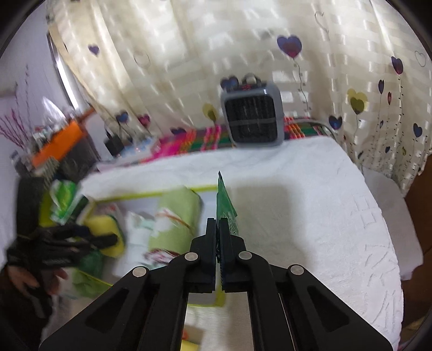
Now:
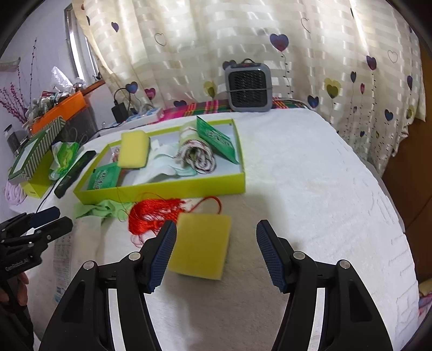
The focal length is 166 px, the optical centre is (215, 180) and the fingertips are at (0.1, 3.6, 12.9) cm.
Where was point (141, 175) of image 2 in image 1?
[118, 266]
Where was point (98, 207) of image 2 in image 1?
[89, 283]
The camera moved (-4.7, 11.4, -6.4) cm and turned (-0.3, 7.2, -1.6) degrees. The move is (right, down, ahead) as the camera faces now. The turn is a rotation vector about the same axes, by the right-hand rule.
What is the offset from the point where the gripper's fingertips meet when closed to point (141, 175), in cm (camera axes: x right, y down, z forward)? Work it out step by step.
In image 1: (118, 266)
Lens distortion: too large to triangulate
Estimated depth ≈ 22.4 cm
Right of the camera ≈ -10.7 cm
Down from the camera ≈ -0.8 cm
From the fingertips = (right, down, depth) - fingertips = (-10.7, -0.8, 22.4) - (0.1, 3.6, 12.9) = (-10.8, -4.4, 9.5) cm
Would closing now pinch that exact spot? no
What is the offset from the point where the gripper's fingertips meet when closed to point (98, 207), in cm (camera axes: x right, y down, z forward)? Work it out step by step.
In image 1: (89, 283)
Lens distortion: too large to triangulate
Estimated depth ≈ 20.4 cm
Right of the camera ≈ -17.8 cm
Down from the camera ≈ 4.0 cm
From the fingertips = (right, down, depth) - fingertips = (-17.8, 4.0, 20.4) - (0.1, 3.6, 12.9) = (-17.9, 0.4, 7.5) cm
Would closing now pinch that exact spot? no
